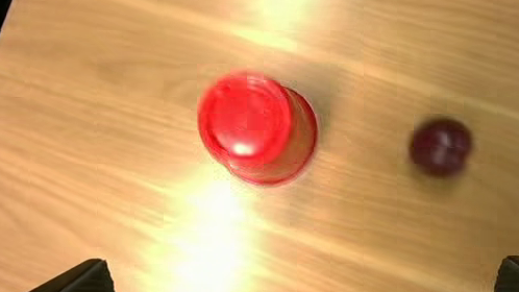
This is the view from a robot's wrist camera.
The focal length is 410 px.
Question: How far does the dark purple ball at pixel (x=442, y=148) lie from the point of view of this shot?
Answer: 321 millimetres.

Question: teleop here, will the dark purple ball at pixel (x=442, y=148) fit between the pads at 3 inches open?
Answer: Yes.

